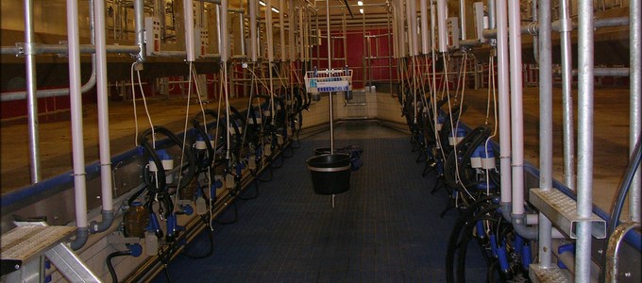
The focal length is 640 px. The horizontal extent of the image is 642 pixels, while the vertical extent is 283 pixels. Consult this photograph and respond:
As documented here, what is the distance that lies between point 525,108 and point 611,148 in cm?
233

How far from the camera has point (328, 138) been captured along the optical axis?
34.7ft

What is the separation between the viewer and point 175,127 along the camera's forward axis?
192 inches

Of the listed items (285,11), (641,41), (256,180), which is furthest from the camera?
(285,11)

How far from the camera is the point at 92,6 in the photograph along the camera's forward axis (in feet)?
8.59

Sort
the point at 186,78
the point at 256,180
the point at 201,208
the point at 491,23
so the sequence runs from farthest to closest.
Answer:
the point at 186,78, the point at 256,180, the point at 201,208, the point at 491,23

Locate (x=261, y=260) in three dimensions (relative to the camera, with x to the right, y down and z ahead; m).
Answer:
(-0.38, 0.77, 4.14)

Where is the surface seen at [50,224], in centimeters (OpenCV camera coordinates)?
(-101, 31, 238)

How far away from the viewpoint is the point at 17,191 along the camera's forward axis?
2.18 m

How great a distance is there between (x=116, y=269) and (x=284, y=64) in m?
4.54

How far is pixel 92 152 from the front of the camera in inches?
131

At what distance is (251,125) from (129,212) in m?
3.21

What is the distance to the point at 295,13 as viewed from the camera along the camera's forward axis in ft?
29.6

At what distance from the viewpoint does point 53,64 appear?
3182mm

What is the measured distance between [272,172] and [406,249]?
3.24m

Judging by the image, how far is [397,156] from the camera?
27.7 feet

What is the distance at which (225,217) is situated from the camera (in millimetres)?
5453

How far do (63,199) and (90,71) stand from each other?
63.0 inches

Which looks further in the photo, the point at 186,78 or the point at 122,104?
the point at 186,78

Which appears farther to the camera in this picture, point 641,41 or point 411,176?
point 411,176

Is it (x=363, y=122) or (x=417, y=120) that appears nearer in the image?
(x=417, y=120)

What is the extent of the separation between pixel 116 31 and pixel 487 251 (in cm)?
461

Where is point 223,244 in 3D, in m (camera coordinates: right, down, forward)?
(-0.70, 0.74, 4.59)
